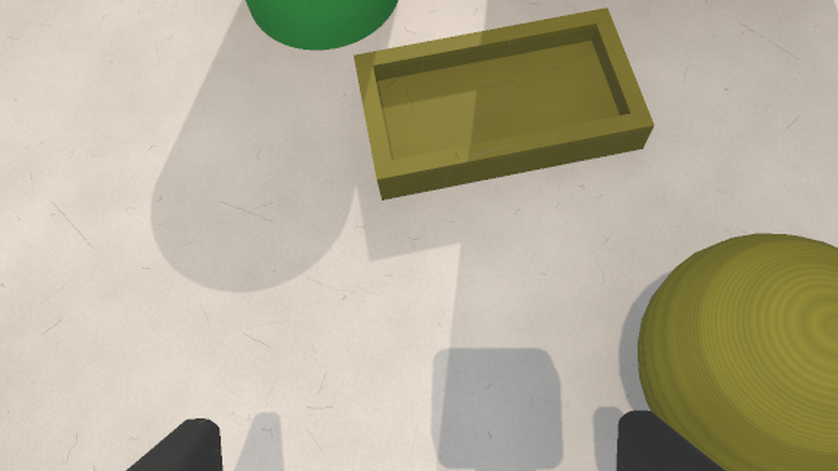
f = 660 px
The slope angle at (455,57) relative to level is 88 deg.
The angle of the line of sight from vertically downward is 24 deg.
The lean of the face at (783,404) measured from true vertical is 53 deg.
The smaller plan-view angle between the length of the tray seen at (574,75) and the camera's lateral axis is 11 deg.
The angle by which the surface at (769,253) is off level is 39 deg.
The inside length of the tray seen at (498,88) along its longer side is 71 mm.
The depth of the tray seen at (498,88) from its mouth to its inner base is 8 mm.
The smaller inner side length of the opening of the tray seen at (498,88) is 34 mm.
